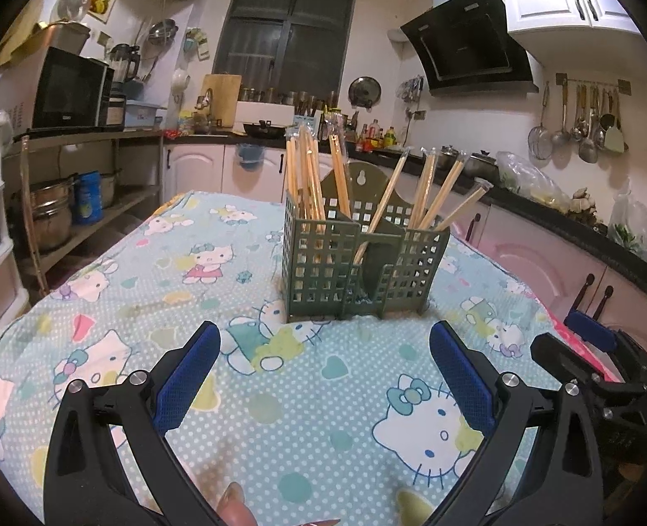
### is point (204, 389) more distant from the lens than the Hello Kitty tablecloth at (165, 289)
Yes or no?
no

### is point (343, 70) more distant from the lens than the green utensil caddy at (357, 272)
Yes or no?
yes

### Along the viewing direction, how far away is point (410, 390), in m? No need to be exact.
0.20 m

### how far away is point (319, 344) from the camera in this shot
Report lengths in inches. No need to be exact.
9 in

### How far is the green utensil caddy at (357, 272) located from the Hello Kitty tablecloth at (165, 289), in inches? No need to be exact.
9 in

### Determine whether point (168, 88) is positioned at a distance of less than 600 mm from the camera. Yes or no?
no

